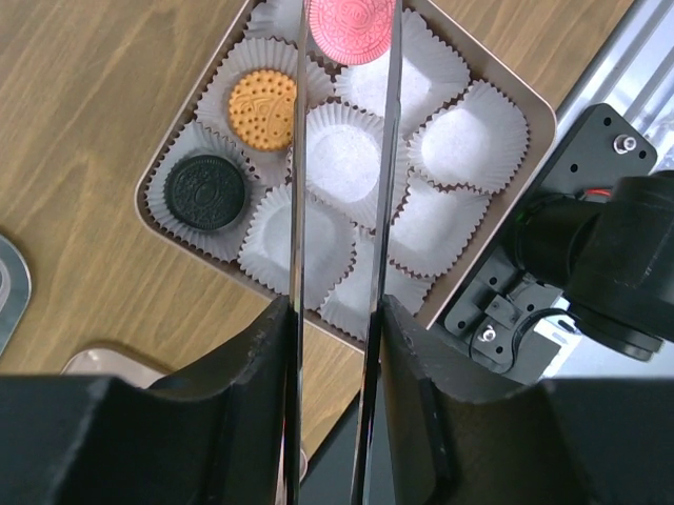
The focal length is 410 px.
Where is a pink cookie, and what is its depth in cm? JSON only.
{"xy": [350, 28], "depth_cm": 18.9}
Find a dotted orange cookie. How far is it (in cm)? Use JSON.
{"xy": [263, 97], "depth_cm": 25.1}
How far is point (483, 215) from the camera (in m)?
0.268
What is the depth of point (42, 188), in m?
0.256
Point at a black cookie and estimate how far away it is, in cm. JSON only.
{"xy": [204, 188], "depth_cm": 25.5}
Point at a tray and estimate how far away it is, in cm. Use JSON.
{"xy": [486, 65], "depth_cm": 24.3}
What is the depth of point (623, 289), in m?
0.185
